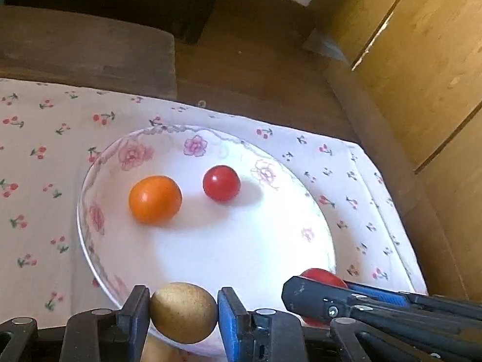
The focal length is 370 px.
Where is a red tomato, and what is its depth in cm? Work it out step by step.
Location: (221, 179)
Edges: (204, 192), (237, 175)
Span in the image = √((237 − 204)² + (192 − 175)²) = 37 px
Real span ≈ 2.9 cm
Depth = focal length × real span / span in the image = 370 × 2.9 / 37 = 29.0 cm
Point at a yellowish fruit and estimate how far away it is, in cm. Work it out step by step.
Location: (183, 309)
Edges: (169, 338), (196, 285)
Span in the image = √((196 − 169)² + (338 − 285)²) = 59 px
Real span ≈ 2.4 cm
Depth = focal length × real span / span in the image = 370 × 2.4 / 59 = 15.1 cm
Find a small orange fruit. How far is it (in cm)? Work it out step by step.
Location: (156, 197)
Edges: (131, 212), (179, 188)
Span in the image = √((179 − 131)² + (212 − 188)²) = 54 px
Real span ≈ 3.7 cm
Depth = focal length × real span / span in the image = 370 × 3.7 / 54 = 25.4 cm
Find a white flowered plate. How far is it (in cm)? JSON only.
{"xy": [248, 243], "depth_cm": 27.7}
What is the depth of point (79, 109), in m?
0.311
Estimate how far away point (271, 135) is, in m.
0.369
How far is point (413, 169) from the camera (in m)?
0.757
